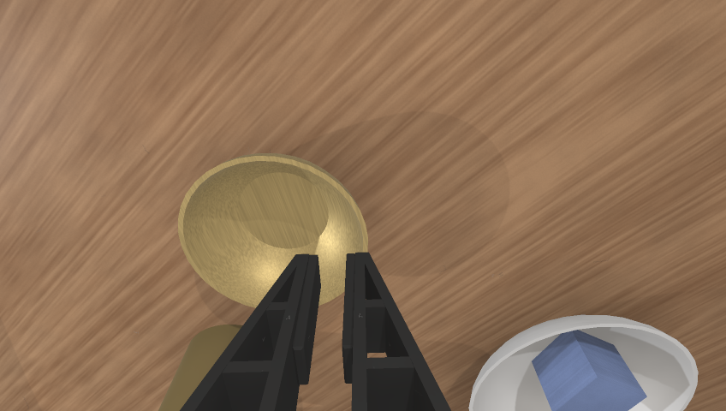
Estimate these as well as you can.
Operator: Do you think point [77, 35] or the bowl located at [268, 224] is closer to the camera?
A. point [77, 35]
B. the bowl located at [268, 224]
Robot: A.
Operator: Estimate the camera's range to the cube located at [586, 375].
A. 29.9cm
B. 50.9cm
C. 17.6cm
D. 10.3cm
Robot: A.
Operator: What depth does the camera see point [158, 346] at?
A. 93.2cm
B. 57.4cm
C. 21.8cm
D. 35.3cm
Robot: D.
Operator: What's the z-distance of point [66, 242] from the camera?
A. 101.7cm
B. 55.2cm
C. 29.9cm
Robot: C.
Operator: camera to point [436, 190] distance pls
A. 27.5cm
B. 13.4cm
C. 6.5cm
D. 3.2cm
Robot: A.
